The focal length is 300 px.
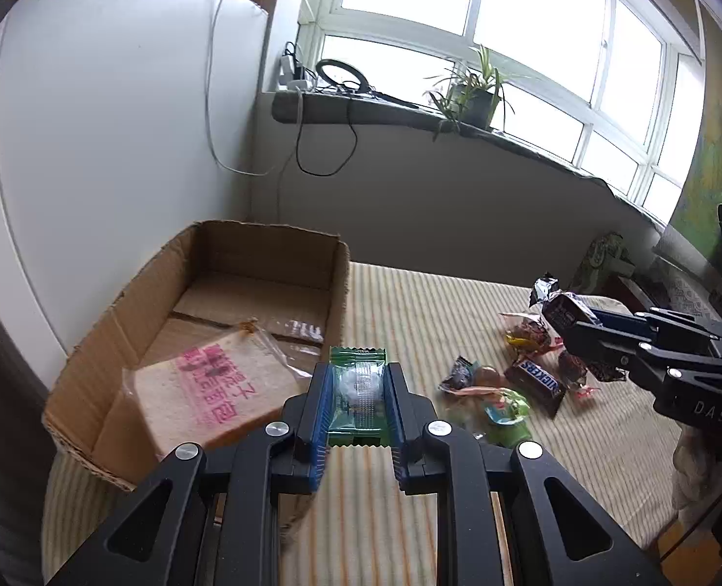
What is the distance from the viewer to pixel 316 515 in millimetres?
146

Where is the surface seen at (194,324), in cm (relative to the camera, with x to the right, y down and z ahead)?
(-15.5, 2.9, 24.7)

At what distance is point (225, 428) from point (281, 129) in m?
0.65

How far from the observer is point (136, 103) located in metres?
0.19

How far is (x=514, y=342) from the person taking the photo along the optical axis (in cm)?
28.5

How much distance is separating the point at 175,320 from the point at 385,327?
0.678ft

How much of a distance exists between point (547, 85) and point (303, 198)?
4.878 ft

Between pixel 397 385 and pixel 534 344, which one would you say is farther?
pixel 534 344

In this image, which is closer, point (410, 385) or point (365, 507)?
point (365, 507)

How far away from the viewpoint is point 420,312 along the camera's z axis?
0.33 meters

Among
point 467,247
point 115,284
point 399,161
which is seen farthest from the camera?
point 467,247

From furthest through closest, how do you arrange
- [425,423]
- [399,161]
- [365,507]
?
[399,161], [365,507], [425,423]

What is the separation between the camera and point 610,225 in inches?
30.16

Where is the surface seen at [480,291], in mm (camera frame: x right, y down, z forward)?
(162, -2, 384)

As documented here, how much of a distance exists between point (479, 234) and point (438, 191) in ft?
0.59

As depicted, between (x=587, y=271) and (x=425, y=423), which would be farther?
(x=587, y=271)

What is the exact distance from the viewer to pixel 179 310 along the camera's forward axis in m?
0.25

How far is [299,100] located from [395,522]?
72.5 centimetres

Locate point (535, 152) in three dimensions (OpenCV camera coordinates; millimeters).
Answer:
(471, -378, 644)

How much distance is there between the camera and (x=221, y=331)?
0.811 ft

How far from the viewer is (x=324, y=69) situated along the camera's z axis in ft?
3.37

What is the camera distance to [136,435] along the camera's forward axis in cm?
14.9

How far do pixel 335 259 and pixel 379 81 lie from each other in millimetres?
1283
